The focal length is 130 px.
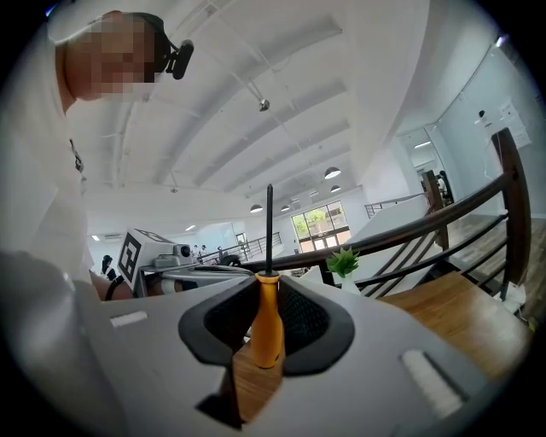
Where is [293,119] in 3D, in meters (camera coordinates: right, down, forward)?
(0.629, -2.532, 2.931)

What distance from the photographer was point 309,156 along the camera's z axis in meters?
4.558

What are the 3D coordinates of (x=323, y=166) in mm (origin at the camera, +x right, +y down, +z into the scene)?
(2372, -2171, 5285)

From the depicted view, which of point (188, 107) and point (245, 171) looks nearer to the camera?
point (188, 107)

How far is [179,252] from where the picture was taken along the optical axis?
18.1 centimetres

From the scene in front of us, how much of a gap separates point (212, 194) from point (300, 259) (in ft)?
17.547

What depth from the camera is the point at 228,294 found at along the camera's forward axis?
0.074m

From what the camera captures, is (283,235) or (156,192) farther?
(283,235)

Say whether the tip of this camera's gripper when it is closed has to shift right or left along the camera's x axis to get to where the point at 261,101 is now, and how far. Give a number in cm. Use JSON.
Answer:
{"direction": "left", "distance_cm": 11.6}

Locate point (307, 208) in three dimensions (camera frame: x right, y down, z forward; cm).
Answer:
(199.5, -38.8, 673.2)

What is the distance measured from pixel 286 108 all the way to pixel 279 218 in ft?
16.795

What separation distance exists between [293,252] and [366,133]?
5849 mm

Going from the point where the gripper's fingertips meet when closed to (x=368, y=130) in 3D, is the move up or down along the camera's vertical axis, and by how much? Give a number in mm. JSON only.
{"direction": "up", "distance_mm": 2182}

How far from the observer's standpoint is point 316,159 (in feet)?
15.790

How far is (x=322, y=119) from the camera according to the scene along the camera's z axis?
308.2cm

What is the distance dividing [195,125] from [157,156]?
1420 mm

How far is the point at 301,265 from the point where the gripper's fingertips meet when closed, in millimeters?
684

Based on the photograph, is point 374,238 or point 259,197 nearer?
point 374,238

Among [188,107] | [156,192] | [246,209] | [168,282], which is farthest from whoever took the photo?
[246,209]

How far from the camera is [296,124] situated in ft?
10.138

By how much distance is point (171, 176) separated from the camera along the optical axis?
3267mm

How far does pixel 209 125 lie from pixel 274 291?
3.437 meters

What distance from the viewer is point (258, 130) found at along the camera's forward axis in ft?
10.206

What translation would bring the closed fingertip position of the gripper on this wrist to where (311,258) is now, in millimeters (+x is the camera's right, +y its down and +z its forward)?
(239, 182, 576)

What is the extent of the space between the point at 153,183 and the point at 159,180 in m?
0.266

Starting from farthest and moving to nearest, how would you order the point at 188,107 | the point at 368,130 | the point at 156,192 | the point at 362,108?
the point at 156,192 → the point at 368,130 → the point at 362,108 → the point at 188,107

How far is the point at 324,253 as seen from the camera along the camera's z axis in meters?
0.657
